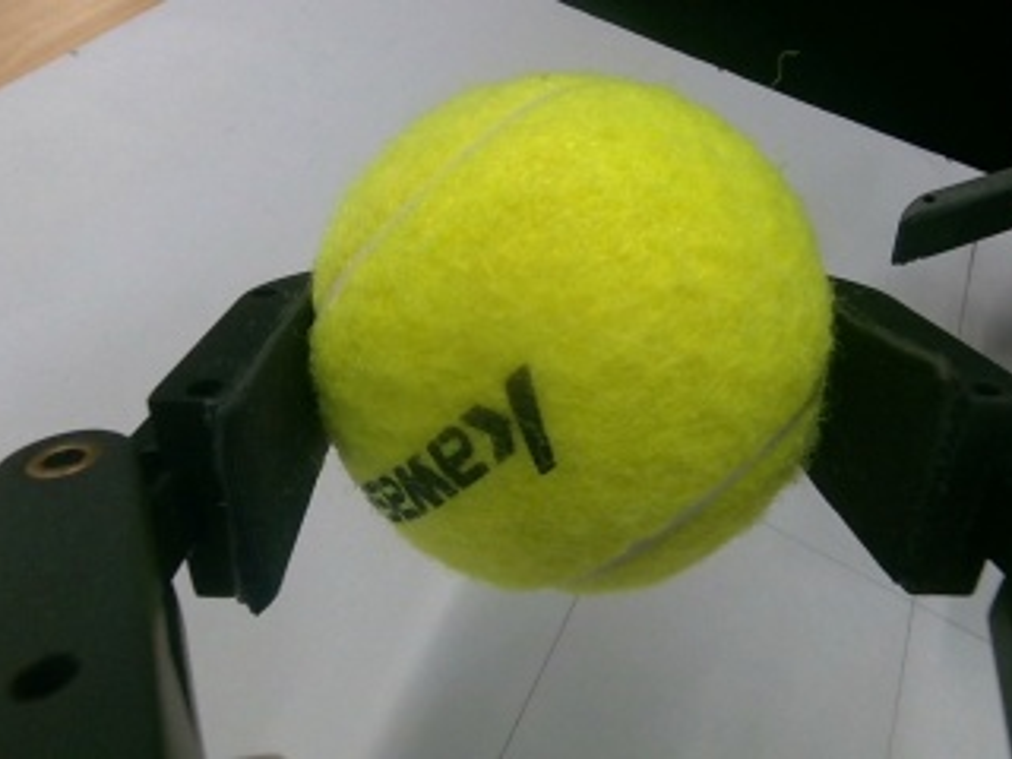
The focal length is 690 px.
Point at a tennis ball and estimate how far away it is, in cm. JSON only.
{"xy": [570, 283], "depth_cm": 7.4}
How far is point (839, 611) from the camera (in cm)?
20.5
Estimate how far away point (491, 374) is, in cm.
7.8
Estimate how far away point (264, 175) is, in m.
0.274
